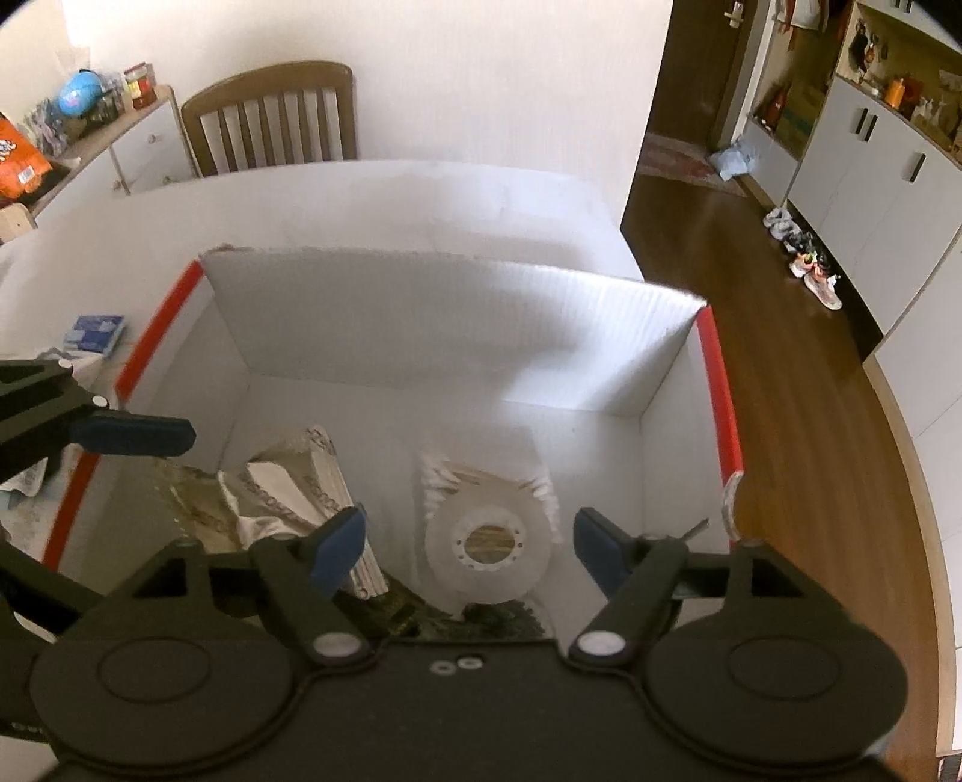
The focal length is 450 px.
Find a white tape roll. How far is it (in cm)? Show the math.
Position in the image: (530, 536)
Opposite edges: (426, 549), (552, 535)
Span in the image = sqrt((552 - 426)^2 + (549 - 535)^2) = 127 px
Physical span: about 5.7 cm
Depth = focal length * physical span / span in the image = 450 * 5.7 / 127 = 20.2 cm
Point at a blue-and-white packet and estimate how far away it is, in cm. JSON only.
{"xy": [97, 334], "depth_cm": 27.5}
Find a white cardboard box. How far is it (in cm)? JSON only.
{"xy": [451, 319], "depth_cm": 21.0}
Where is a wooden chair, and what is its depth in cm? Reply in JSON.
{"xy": [271, 121], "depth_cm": 79.6}
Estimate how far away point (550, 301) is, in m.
0.193
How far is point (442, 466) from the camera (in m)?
0.222
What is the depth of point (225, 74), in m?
0.702
